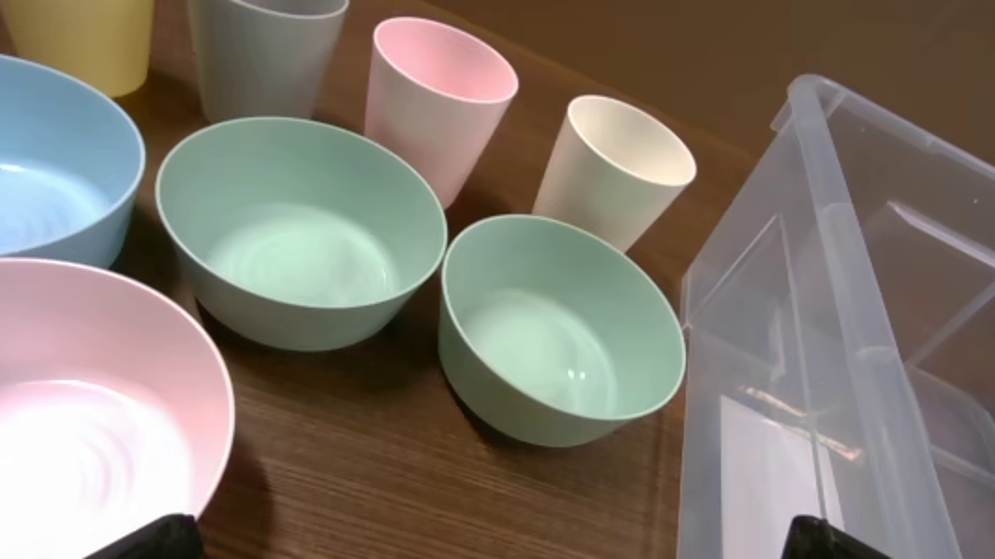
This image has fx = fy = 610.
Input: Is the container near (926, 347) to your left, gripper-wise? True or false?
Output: False
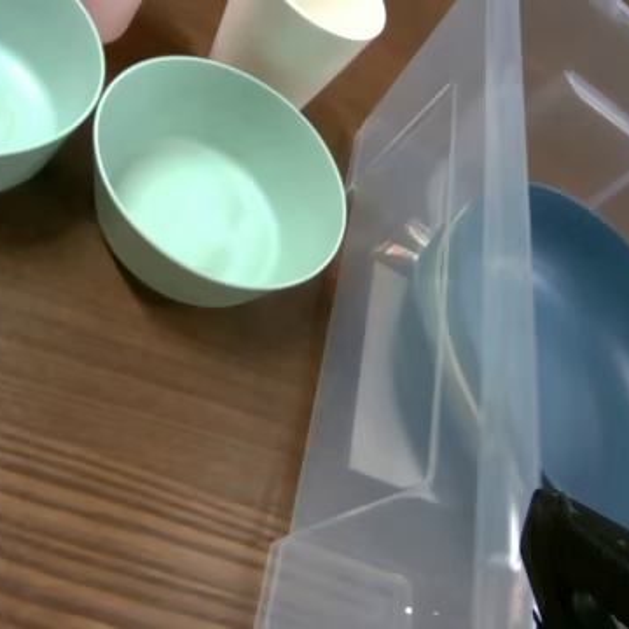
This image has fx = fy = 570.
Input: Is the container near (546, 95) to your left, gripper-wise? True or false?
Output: False
